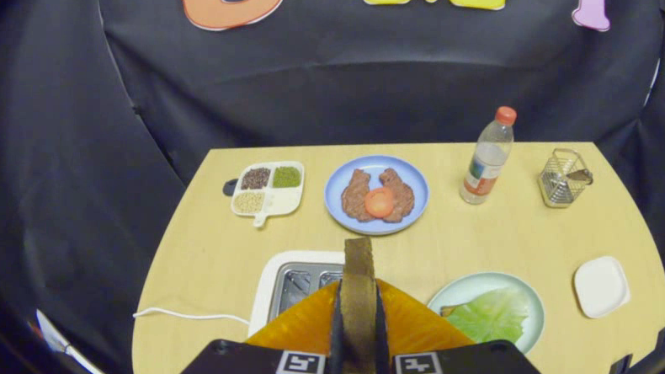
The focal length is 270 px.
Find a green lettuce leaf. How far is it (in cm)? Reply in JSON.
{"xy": [488, 317], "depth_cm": 30.7}
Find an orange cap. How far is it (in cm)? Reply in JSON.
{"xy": [508, 115], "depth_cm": 36.4}
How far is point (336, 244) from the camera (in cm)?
45.1
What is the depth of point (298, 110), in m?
0.701
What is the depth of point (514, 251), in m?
0.415
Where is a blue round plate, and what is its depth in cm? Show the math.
Location: (373, 164)
Endpoints: (325, 195), (428, 195)
Apparent span = 428 − 325 = 103 px
Real span ≈ 20.0 cm
Depth = focal length × real span / apparent span = 270 × 20.0 / 103 = 52.4 cm
